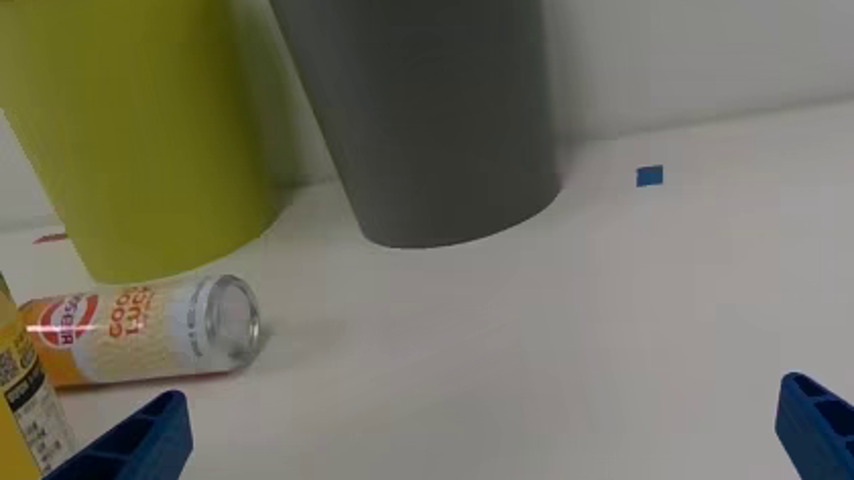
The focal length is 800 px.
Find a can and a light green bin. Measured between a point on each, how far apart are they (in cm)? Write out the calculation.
Can: pixel (149, 328), depth ≈ 42.3 cm
Light green bin: pixel (133, 114), depth ≈ 55.9 cm
Gap in the image plane ≈ 14.2 cm
Depth gap = 55.9 - 42.3 = 13.6 cm
Straight-line distance = √(gap in the image plane² + depth gap²) = √(14.2² + 13.6²) = 19.7 cm
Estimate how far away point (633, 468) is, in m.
0.31
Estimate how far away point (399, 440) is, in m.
0.35
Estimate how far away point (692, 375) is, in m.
0.35
